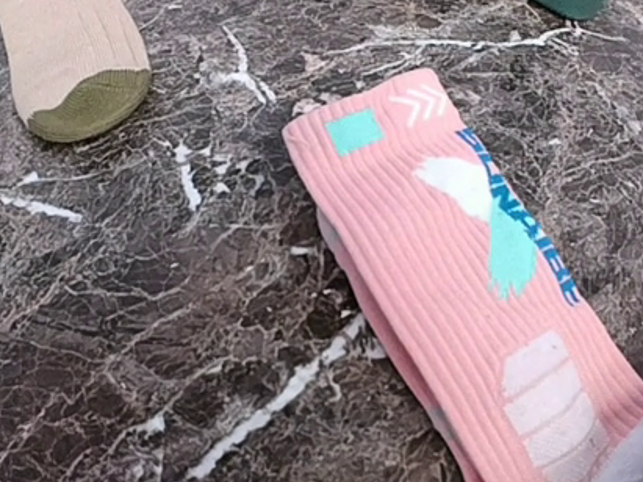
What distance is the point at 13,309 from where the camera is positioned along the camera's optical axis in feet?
0.685

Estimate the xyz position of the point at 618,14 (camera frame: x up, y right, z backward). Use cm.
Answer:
(18.3, 22.9, -35.4)

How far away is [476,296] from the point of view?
0.194 metres

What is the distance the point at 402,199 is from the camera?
0.673 feet

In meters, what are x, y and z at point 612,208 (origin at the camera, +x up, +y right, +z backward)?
(0.019, 0.154, -0.257)

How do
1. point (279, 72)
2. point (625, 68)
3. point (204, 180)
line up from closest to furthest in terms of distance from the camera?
point (204, 180), point (279, 72), point (625, 68)

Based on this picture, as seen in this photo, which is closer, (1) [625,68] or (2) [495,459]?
(2) [495,459]

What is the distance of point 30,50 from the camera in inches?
10.94

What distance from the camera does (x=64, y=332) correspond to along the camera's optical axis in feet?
0.676

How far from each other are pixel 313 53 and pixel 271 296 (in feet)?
0.488

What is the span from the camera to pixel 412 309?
18.8 centimetres

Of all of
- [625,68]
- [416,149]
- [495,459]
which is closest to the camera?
[495,459]

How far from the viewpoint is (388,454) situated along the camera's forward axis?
192 millimetres

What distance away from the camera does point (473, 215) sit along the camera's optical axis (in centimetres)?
21.2

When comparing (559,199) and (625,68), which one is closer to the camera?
(559,199)

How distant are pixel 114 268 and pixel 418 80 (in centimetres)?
15.6

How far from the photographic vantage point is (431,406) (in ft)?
0.604

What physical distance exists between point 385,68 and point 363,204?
0.122 m

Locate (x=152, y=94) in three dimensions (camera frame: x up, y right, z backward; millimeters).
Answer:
(79, -90, -271)

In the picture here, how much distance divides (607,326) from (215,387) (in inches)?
6.97

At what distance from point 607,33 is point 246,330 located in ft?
1.082

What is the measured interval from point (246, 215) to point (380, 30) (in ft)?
0.497
